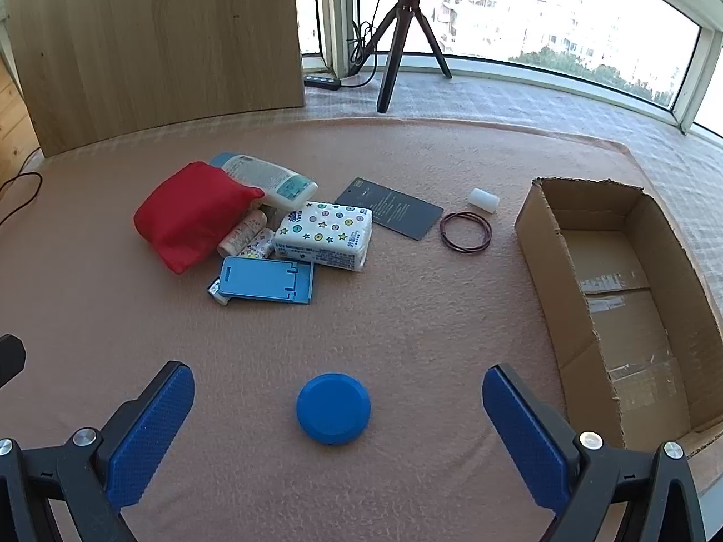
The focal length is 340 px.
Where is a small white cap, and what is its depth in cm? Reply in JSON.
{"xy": [479, 197], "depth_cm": 32.2}
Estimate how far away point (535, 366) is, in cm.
22.9
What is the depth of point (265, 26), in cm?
37.6
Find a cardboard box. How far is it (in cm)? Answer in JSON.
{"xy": [618, 229], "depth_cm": 29.4}
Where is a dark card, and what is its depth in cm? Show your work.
Pixel: (398, 212)
Edges: (345, 190), (432, 225)
Size in the image = √((432 − 345)² + (225 − 190)²) = 94 px
Real size ≈ 9.5 cm
Depth = focal length × real size ÷ size in the image = 340 × 9.5 ÷ 94 = 34.4 cm
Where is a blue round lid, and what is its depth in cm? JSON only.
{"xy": [334, 403], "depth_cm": 21.4}
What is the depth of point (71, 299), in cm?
28.5
